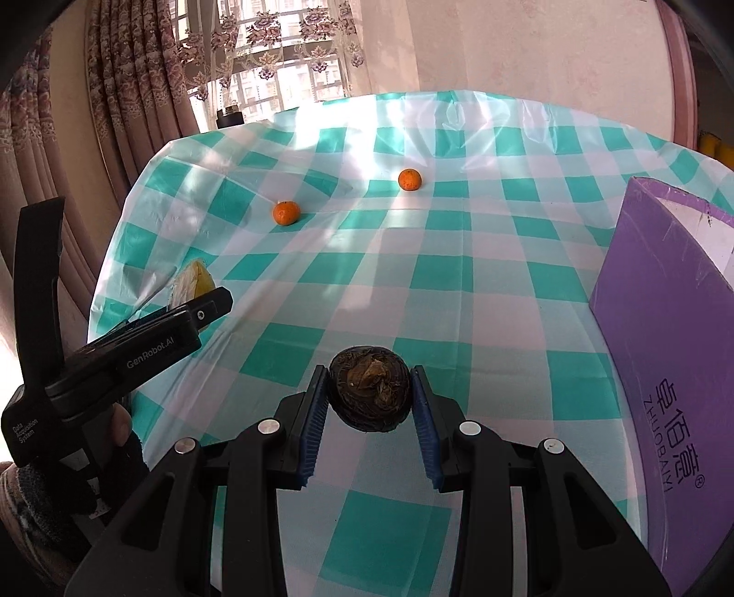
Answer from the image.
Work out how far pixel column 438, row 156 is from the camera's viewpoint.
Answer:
444 mm.
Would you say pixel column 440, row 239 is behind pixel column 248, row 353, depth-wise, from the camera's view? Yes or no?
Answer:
Yes.
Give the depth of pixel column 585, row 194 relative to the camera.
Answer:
318 mm.
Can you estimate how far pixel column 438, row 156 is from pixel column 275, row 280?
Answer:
361 mm.
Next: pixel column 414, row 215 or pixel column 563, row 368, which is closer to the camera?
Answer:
Pixel column 563, row 368.
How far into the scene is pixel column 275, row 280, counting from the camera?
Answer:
290 mm.
